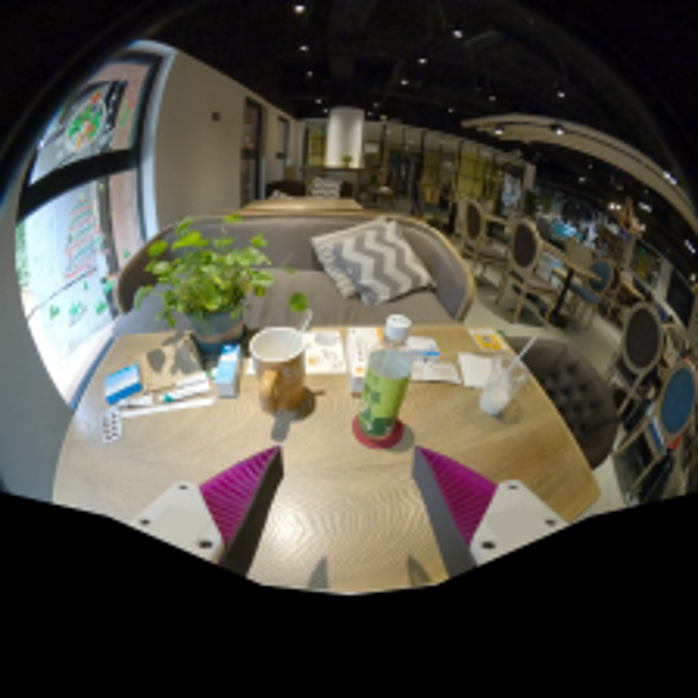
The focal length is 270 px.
[request] Using the off-white cup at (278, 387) as the anchor, which vertical direction in the image is the potted green plant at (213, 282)? Choose up or down.
(A) down
(B) up
[reply] (B) up
[request] Is the off-white cup narrow enough for fingers limited to a 200 mm opening?
(A) Yes
(B) No
[reply] (A) Yes
[request] choose left or right: which way must the potted green plant move to be horizontally centred in the image?
(A) right
(B) left
[reply] (A) right
